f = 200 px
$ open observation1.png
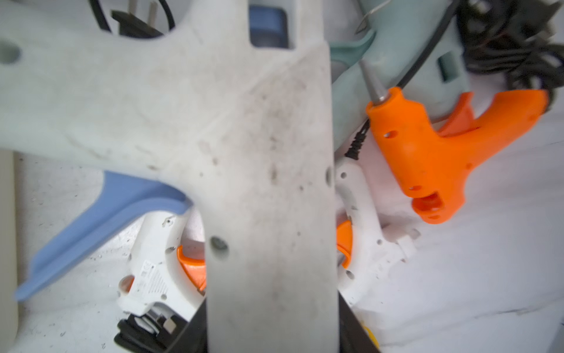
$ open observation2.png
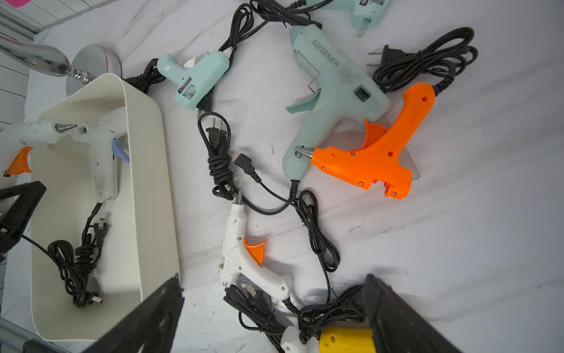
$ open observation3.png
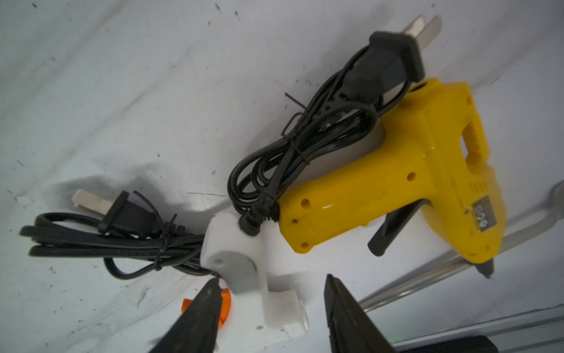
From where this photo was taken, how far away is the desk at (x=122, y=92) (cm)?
10
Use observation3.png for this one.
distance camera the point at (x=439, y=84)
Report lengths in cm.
9
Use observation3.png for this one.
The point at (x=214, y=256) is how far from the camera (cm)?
9
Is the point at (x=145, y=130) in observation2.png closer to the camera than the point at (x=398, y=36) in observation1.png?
no
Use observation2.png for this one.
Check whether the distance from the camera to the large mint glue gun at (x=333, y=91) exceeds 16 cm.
yes
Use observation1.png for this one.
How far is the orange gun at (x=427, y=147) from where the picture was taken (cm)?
12
